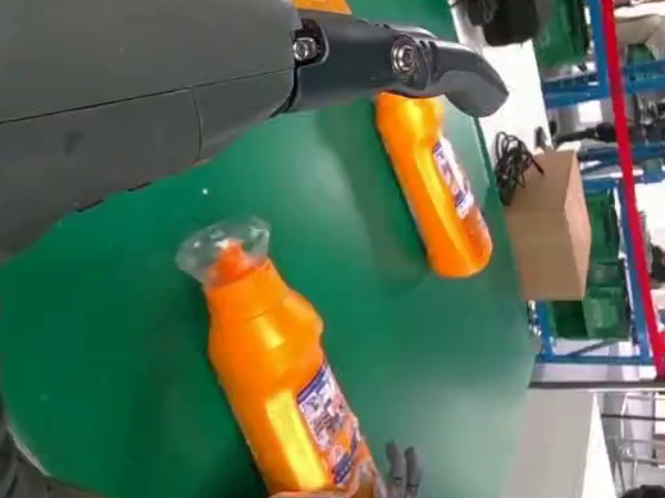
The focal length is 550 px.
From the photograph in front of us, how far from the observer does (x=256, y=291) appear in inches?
13.66

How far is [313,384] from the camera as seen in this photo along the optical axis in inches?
14.58

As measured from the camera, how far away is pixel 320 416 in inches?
14.76

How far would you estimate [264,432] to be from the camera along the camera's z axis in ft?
1.186

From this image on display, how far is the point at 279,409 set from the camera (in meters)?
0.357

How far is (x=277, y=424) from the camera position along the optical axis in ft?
1.177

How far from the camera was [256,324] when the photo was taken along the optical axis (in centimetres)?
34.7
